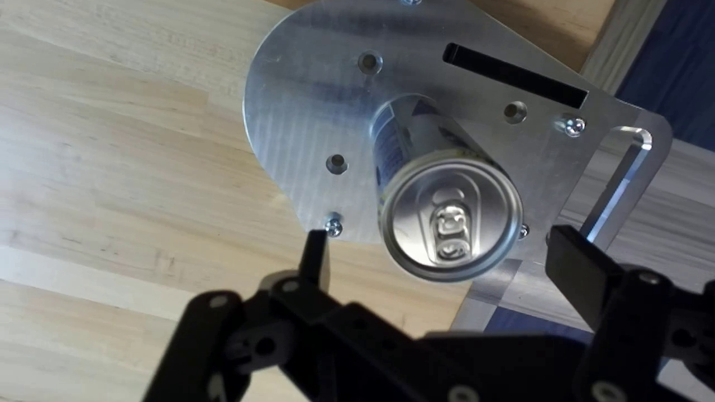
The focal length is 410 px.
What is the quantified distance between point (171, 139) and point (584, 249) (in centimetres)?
26.9

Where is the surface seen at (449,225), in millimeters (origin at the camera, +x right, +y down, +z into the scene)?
(32, 10, 148)

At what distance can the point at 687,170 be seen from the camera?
1069 mm

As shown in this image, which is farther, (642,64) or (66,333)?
(642,64)

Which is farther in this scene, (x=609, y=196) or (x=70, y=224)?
(x=70, y=224)

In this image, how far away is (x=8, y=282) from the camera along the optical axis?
0.34 meters

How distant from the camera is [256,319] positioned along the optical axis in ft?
0.34

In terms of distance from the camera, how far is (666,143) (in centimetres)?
27.7

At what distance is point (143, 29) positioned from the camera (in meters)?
0.27

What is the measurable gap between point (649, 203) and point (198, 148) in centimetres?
121.3

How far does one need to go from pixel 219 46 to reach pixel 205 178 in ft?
0.31

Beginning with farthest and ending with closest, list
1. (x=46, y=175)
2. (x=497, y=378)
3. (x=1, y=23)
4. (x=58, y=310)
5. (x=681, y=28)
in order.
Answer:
1. (x=681, y=28)
2. (x=58, y=310)
3. (x=46, y=175)
4. (x=1, y=23)
5. (x=497, y=378)

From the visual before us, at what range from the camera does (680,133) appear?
3.373 ft

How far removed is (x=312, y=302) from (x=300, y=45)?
191 millimetres

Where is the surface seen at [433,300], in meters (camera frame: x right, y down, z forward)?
(0.062, 0.089, 0.346)

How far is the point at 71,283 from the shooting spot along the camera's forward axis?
34.0 cm

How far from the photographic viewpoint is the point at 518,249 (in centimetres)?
30.8
